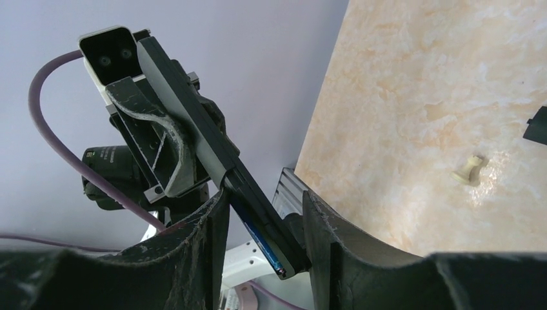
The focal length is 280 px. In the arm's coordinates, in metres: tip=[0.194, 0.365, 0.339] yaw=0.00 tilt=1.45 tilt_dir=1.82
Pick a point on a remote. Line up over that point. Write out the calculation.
Remote: pixel (194, 129)
Where the gripper would land: (545, 237)
Offset right in the picture ≈ 0.002 m
Offset up in the picture ≈ 0.028 m
Picture right, in the arm's axes = (cos(yaw), sin(yaw)) = (cos(0.00), sin(0.00)) = (1.000, 0.000)
Picture up, in the arm's axes = (-sin(yaw), cos(yaw)) = (0.000, 1.000)
Move = offset right · picture right + offset up · picture up = 0.002 · (1.000, 0.000) + 0.028 · (0.000, 1.000) = (0.002, 0.028) m
Target = tip + move = (0.194, 0.365) + (0.002, 0.028) = (0.196, 0.393) m
Length of the move = √(0.002² + 0.028²) = 0.028 m
Already lined up (within 0.02 m)? 0.028 ≥ 0.02, so no
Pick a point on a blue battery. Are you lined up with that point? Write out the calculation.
Blue battery: pixel (261, 243)
Where the gripper would land: (545, 237)
Offset right in the picture ≈ 0.006 m (measured in the arm's xy plane; from this camera angle, the point appears left of the landing spot)
Offset up in the picture ≈ -0.026 m
Picture right, in the arm's axes = (cos(yaw), sin(yaw)) = (cos(0.00), sin(0.00)) = (1.000, 0.000)
Picture up, in the arm's axes = (-sin(yaw), cos(yaw)) = (0.000, 1.000)
Move = offset right · picture right + offset up · picture up = 0.006 · (1.000, 0.000) + (-0.026) · (0.000, 1.000) = (0.006, -0.026) m
Target = tip + move = (0.194, 0.365) + (0.006, -0.026) = (0.200, 0.339) m
Length of the move = √(0.006² + (-0.026)²) = 0.027 m
Lined up (within 0.02 m)? 0.027 ≥ 0.02, so no
